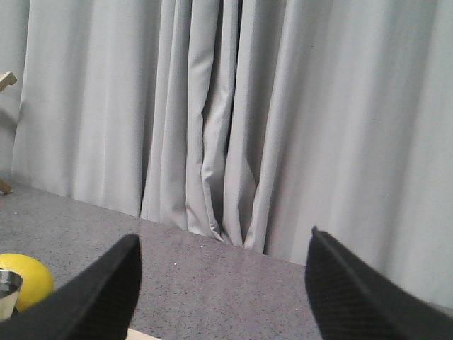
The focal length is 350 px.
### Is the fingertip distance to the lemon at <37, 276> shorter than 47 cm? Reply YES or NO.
YES.

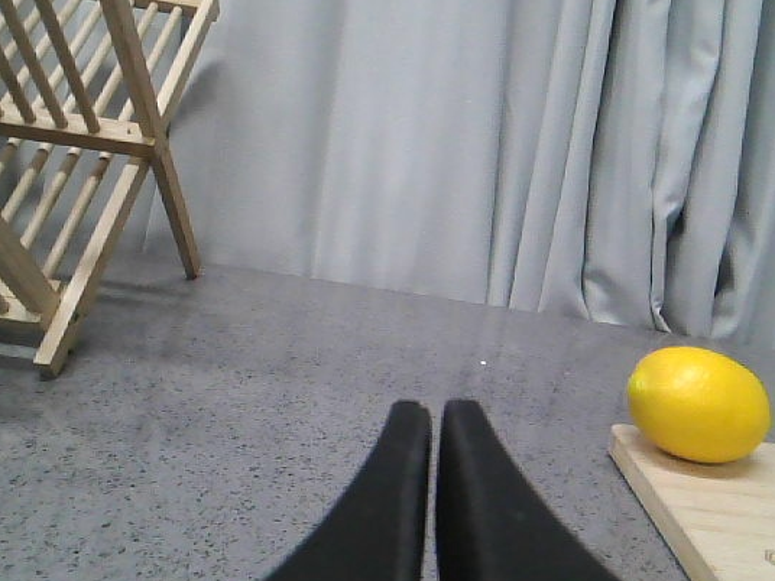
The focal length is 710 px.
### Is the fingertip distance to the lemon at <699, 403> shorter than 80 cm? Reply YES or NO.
YES.

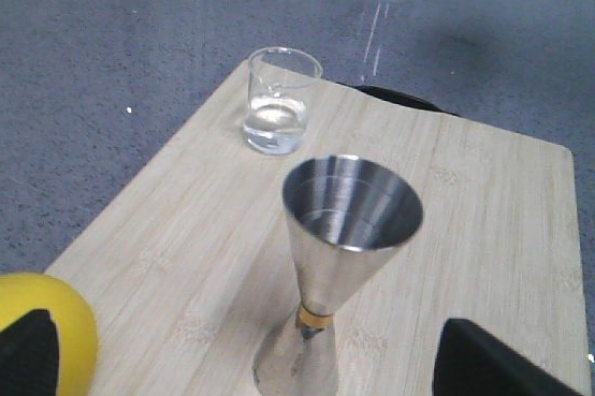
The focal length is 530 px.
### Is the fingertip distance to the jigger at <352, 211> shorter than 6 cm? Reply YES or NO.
NO.

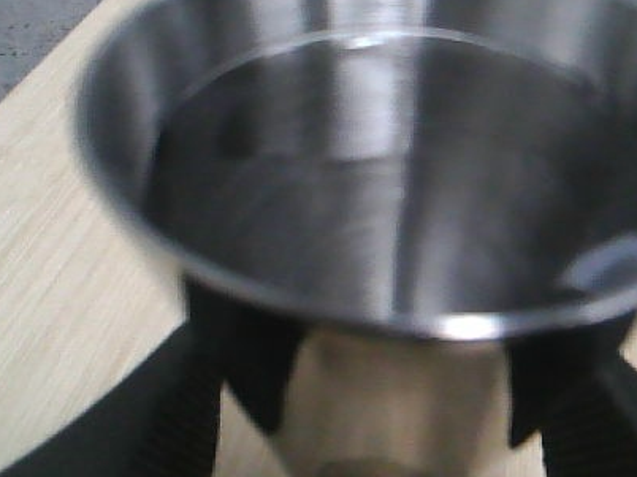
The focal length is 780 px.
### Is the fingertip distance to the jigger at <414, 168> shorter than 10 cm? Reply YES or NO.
YES.

